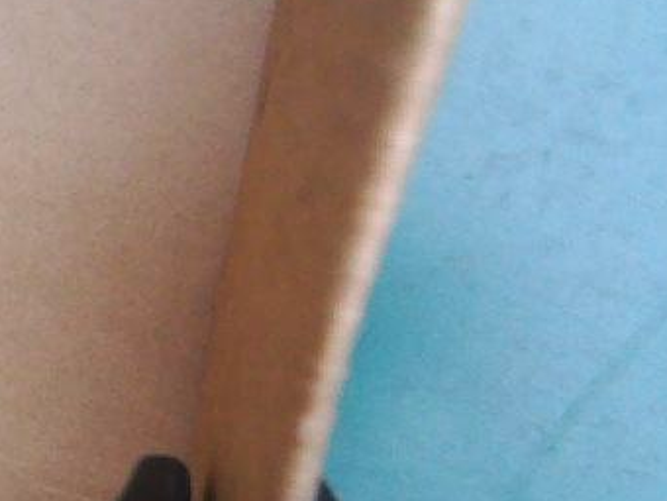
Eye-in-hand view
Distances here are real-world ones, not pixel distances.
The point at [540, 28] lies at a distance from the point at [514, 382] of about 63 millimetres.
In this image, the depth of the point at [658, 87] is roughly 177 millimetres.
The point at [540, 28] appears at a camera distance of 174 millimetres.
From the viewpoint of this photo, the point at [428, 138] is 176 millimetres away.
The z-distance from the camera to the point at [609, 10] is 175 millimetres.
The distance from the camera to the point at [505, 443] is 187 millimetres.
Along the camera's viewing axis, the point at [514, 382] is 185 millimetres out.
